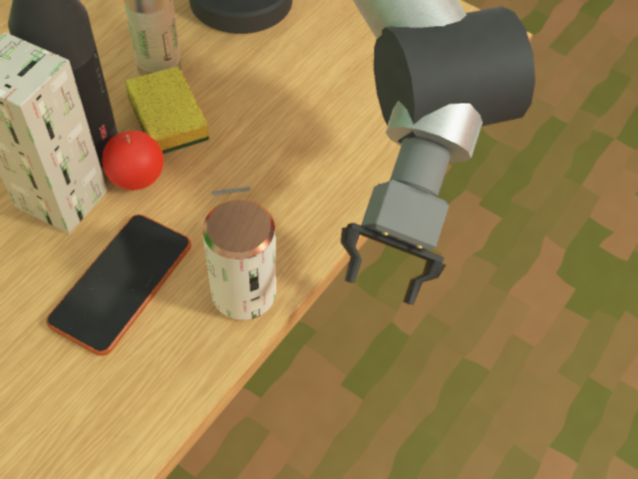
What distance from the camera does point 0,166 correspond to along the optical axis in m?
0.817

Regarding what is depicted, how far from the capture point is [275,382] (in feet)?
5.181

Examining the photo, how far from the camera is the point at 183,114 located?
0.929 metres

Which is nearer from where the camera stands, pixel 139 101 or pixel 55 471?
pixel 55 471

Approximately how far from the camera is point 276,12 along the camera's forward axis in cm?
104.1

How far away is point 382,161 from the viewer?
93.7cm

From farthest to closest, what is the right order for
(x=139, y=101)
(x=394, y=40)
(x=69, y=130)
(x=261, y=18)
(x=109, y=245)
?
(x=261, y=18), (x=139, y=101), (x=109, y=245), (x=69, y=130), (x=394, y=40)

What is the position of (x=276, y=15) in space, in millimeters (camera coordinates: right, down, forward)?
(-55, -291, 1045)

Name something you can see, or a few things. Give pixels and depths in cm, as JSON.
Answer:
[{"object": "can", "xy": [240, 258], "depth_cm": 71.4}, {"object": "phone", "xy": [119, 284], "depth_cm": 82.1}]

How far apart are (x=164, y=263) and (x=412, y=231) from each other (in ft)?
0.907

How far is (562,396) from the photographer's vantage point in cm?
158.6

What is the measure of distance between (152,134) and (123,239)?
133 millimetres

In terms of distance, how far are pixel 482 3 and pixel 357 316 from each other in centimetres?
107.0

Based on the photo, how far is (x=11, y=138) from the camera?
2.480ft

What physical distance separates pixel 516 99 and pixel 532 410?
0.992 m

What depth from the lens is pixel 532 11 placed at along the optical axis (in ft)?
7.326

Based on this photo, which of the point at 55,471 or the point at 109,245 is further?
the point at 109,245

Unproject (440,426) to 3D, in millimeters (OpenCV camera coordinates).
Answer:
(232, 358, 1541)
